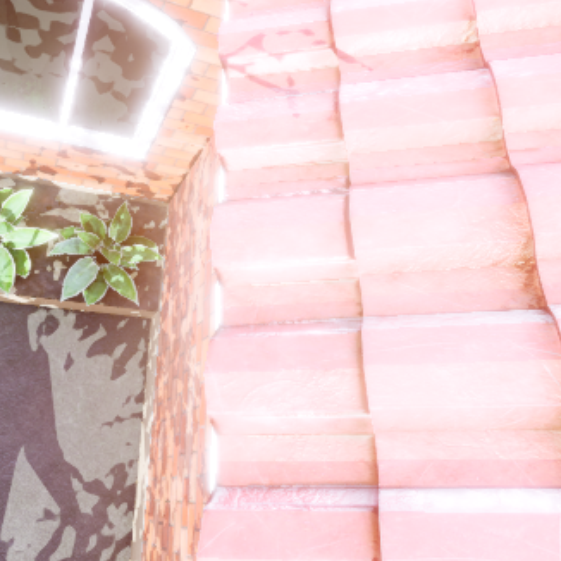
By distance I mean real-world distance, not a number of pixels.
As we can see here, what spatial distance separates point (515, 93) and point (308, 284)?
0.78 metres

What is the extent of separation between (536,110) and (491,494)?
97 centimetres

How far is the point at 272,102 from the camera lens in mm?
1684

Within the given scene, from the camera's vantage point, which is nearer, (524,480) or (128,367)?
(524,480)

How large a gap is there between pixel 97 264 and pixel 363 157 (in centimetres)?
332

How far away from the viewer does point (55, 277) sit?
4.36 m

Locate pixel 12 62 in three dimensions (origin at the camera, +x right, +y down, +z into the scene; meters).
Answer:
(-1.67, -1.36, 3.16)

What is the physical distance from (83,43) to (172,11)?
62cm

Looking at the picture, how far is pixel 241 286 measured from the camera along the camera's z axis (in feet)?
5.12

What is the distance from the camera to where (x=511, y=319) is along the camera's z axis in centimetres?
137

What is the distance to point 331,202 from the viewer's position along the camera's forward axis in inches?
60.7

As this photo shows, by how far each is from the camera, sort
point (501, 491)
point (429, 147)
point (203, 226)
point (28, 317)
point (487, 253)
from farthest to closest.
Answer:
1. point (28, 317)
2. point (203, 226)
3. point (429, 147)
4. point (487, 253)
5. point (501, 491)

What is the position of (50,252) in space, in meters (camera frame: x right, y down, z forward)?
(-1.82, -0.24, 4.25)

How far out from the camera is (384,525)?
1249 mm

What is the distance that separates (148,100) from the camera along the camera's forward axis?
355 cm

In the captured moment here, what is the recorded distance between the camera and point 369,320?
1.43 m

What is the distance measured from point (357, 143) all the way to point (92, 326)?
3609 millimetres

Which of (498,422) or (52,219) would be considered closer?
(498,422)

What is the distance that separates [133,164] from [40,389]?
1890 millimetres

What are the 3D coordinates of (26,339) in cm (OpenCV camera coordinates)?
(-203, 45, 436)

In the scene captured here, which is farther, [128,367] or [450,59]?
[128,367]

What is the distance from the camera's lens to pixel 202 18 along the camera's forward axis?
9.34 ft

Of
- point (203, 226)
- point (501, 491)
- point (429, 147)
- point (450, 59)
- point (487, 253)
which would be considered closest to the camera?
point (501, 491)
